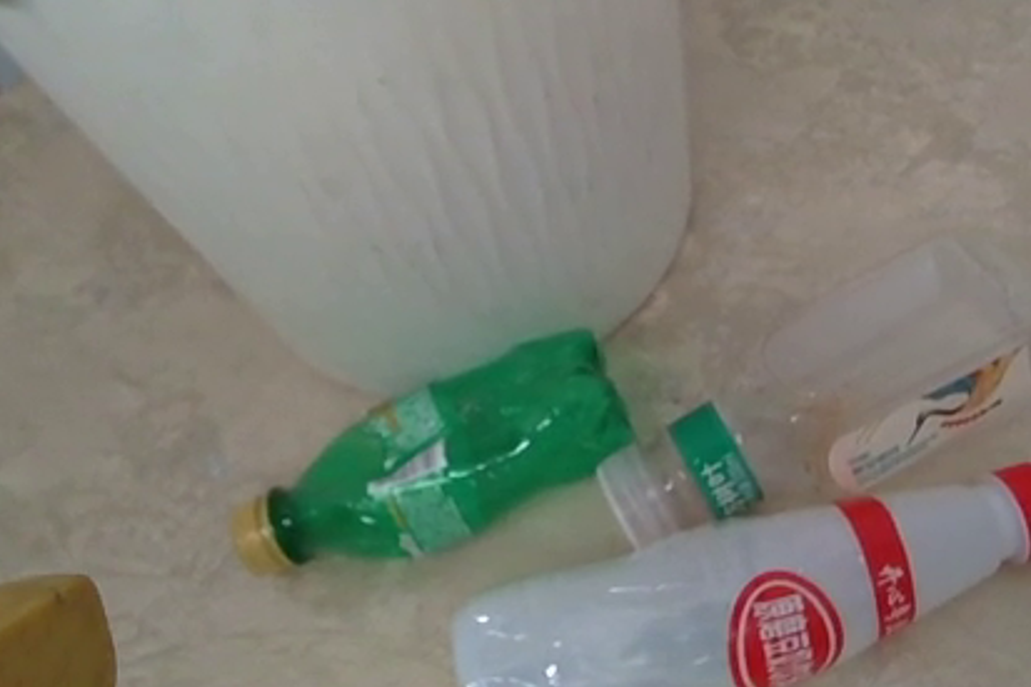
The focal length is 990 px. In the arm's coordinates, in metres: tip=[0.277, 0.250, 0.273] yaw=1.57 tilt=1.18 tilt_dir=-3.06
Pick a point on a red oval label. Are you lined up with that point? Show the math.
Red oval label: pixel (787, 638)
Going straight down, the gripper lands: below the picture
Gap right in the picture ≈ 0.014 m
Gap up in the picture ≈ 0.073 m
Picture right, in the arm's axes = (cos(yaw), sin(yaw)) = (cos(1.57), sin(1.57)) = (0.001, 1.000)
Picture up, in the arm's axes = (-sin(yaw), cos(yaw)) = (-1.000, 0.001)
Move = gap right · picture right + gap up · picture up = 0.014 · (0.001, 1.000) + 0.073 · (-1.000, 0.001) = (-0.073, 0.014) m
Target = tip + move = (0.277, 0.250) + (-0.073, 0.014) = (0.204, 0.264) m
Distance to move = √((-0.073)² + 0.014²) = 0.074 m
Lined up (within 0.02 m)? 0.074 ≥ 0.02, so no
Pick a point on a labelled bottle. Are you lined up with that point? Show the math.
Labelled bottle: pixel (732, 613)
Going straight down, the gripper lands: below the picture
Gap right in the picture ≈ -0.001 m
Gap up in the picture ≈ 0.079 m
Picture right, in the arm's axes = (cos(yaw), sin(yaw)) = (cos(1.57), sin(1.57)) = (0.001, 1.000)
Picture up, in the arm's axes = (-sin(yaw), cos(yaw)) = (-1.000, 0.001)
Move = gap right · picture right + gap up · picture up = -0.001 · (0.001, 1.000) + 0.079 · (-1.000, 0.001) = (-0.079, -0.001) m
Target = tip + move = (0.277, 0.250) + (-0.079, -0.001) = (0.198, 0.249) m
Distance to move = √((-0.079)² + (-0.001)²) = 0.079 m
Lined up (within 0.02 m)? 0.079 ≥ 0.02, so no
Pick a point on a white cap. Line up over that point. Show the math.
White cap: pixel (637, 503)
Going straight down, the gripper lands: below the picture
Gap right in the picture ≈ -0.032 m
Gap up in the picture ≈ 0.126 m
Picture right, in the arm's axes = (cos(yaw), sin(yaw)) = (cos(1.57), sin(1.57)) = (0.001, 1.000)
Picture up, in the arm's axes = (-sin(yaw), cos(yaw)) = (-1.000, 0.001)
Move = gap right · picture right + gap up · picture up = -0.032 · (0.001, 1.000) + 0.126 · (-1.000, 0.001) = (-0.126, -0.032) m
Target = tip + move = (0.277, 0.250) + (-0.126, -0.032) = (0.151, 0.218) m
Distance to move = √((-0.126)² + (-0.032)²) = 0.130 m
Already lined up (within 0.02 m)? 0.130 ≥ 0.02, so no
